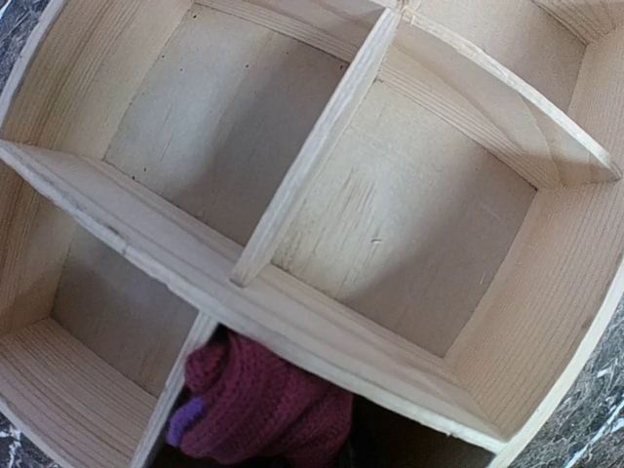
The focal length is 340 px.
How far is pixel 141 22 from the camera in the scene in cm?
8.5

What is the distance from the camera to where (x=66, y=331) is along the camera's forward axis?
11.6cm

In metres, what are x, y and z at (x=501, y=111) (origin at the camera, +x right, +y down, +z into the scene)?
(0.053, -0.033, 0.075)

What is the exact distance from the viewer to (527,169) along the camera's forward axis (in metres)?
0.093

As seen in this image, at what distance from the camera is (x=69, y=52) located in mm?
66

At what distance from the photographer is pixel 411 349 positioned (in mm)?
100

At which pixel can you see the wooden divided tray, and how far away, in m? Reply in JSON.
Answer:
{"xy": [321, 146], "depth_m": 0.068}

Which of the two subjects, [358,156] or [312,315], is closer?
[312,315]

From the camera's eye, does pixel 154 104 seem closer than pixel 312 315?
No

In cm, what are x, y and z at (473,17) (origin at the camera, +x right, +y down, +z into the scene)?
(6.4, -8.2, 9.7)

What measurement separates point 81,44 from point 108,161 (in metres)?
0.049

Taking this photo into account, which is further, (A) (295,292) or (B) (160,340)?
(B) (160,340)

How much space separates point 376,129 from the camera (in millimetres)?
103

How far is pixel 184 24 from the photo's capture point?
102 millimetres

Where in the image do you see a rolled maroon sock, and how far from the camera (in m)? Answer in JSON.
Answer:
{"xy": [258, 409], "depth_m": 0.055}

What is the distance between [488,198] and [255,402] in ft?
0.316

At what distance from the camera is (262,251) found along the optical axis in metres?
0.072

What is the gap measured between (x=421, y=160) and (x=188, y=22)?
0.098 meters

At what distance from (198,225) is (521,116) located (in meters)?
0.099
